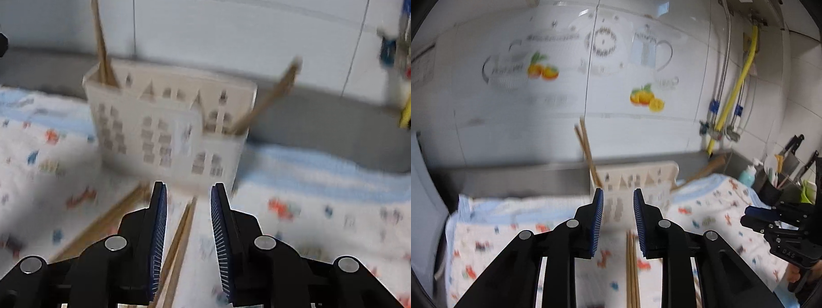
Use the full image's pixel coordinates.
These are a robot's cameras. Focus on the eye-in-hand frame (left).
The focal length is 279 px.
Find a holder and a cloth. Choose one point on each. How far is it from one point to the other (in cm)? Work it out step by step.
Holder: pixel (169, 126), depth ~ 29.7 cm
Cloth: pixel (345, 243), depth ~ 29.0 cm
Difference across the image ~ 27.0 cm
Depth difference = 29.7 - 29.0 = 0.7 cm
Total distance = sqrt(difference across the image**2 + depth difference**2) = sqrt(27.0**2 + 0.7**2) = 27.0 cm
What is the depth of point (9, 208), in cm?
31.4
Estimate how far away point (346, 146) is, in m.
0.392
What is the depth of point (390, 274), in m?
0.243
